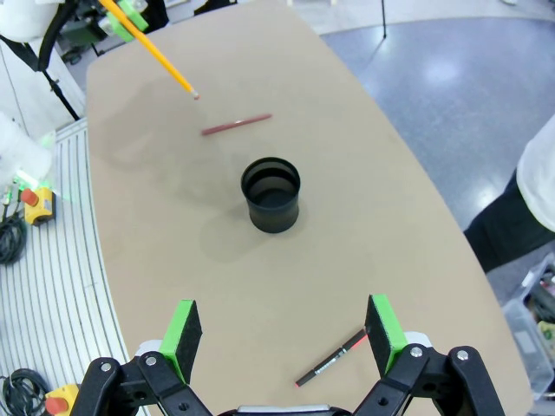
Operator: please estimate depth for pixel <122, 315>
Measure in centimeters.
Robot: roughly 46.1cm
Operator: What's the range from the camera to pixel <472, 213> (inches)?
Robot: roughly 59.3in
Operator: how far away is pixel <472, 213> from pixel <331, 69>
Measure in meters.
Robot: roughly 1.315m
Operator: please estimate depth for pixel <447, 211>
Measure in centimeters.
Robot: roughly 50.9cm
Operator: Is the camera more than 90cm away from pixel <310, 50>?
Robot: nope
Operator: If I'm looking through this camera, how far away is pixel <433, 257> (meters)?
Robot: roughly 0.479m
